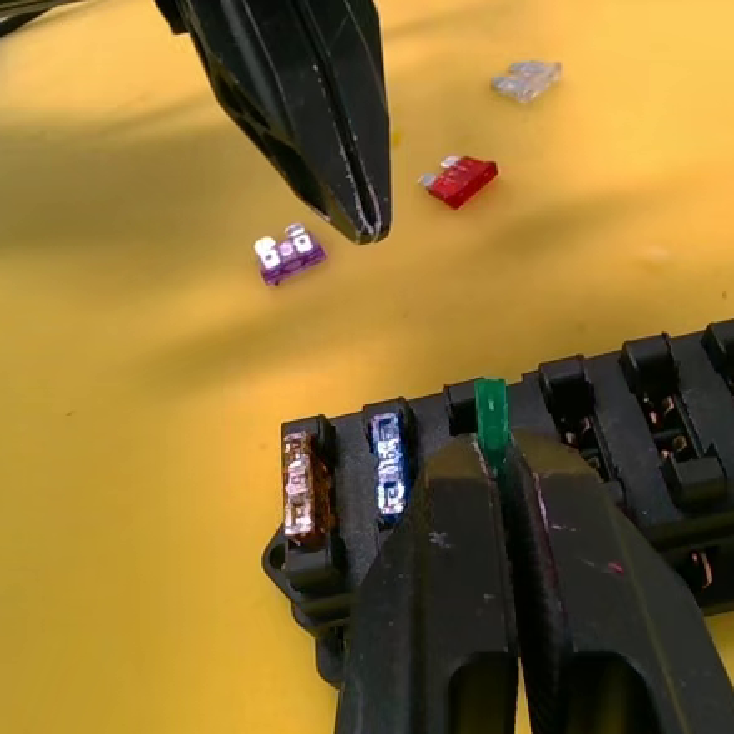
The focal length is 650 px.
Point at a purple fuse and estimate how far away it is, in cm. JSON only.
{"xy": [298, 250], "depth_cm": 19.0}
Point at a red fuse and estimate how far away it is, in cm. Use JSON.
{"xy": [465, 175], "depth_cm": 19.4}
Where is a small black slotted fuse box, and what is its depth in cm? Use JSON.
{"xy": [698, 440], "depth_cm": 11.1}
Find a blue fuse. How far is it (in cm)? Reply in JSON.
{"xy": [388, 440], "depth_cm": 11.7}
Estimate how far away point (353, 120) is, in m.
0.127
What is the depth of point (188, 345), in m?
0.185
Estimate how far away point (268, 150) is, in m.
0.142
